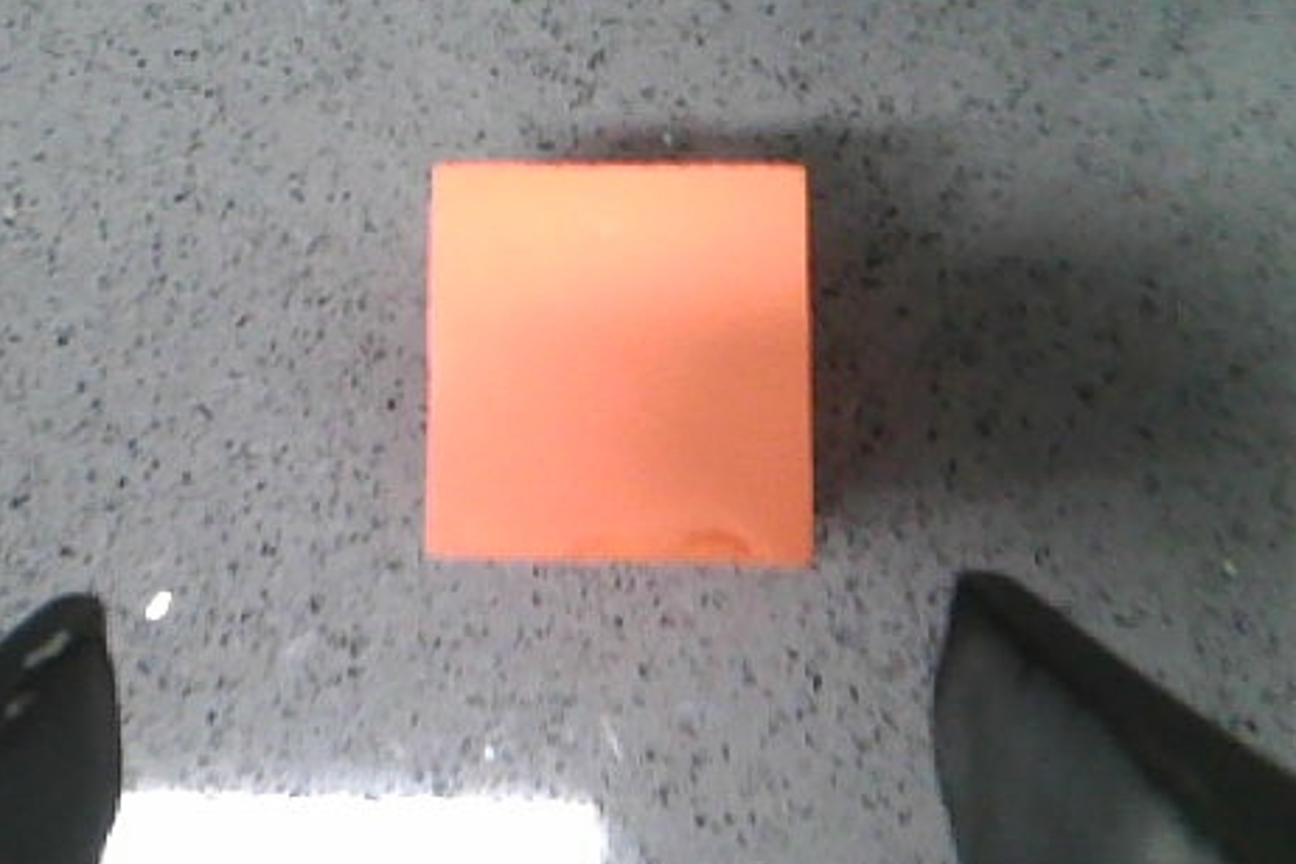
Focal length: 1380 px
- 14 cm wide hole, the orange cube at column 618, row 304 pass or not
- Yes
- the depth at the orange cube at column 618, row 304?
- The camera is 21.6 cm from the orange cube at column 618, row 304.
